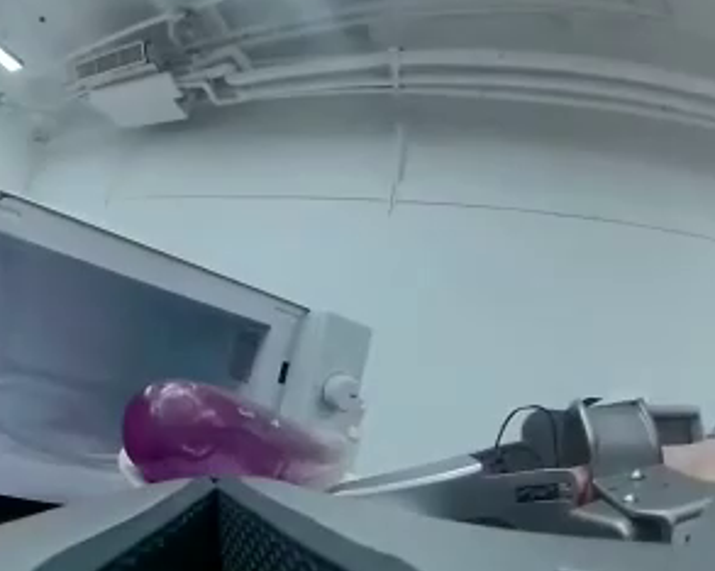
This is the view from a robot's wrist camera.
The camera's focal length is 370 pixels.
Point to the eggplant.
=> x=218, y=430
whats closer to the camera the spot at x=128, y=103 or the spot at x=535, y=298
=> spot at x=535, y=298
